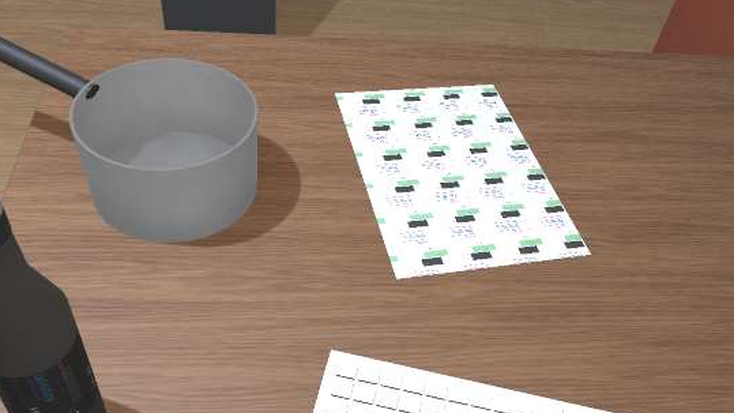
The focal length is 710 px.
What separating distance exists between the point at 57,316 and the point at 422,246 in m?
0.368

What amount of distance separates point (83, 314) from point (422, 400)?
0.990 ft

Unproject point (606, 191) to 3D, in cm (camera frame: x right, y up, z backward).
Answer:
(27.2, 1.7, -79.9)

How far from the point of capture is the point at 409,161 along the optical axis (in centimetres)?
80.2

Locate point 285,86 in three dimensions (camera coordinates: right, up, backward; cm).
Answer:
(-10.0, 14.7, -87.9)

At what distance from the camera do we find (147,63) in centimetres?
72.7

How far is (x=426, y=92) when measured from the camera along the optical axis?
2.954ft

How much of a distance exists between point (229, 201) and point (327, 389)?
0.214m

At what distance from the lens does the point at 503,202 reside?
30.27 inches

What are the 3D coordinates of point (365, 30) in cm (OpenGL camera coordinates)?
(-0.3, 54.4, -222.6)

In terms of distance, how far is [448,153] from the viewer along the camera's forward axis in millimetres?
819

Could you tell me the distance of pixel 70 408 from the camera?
19.22 inches

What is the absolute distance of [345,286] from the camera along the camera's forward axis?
665 millimetres

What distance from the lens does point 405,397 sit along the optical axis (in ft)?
1.864

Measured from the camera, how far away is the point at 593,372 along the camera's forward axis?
2.041 ft
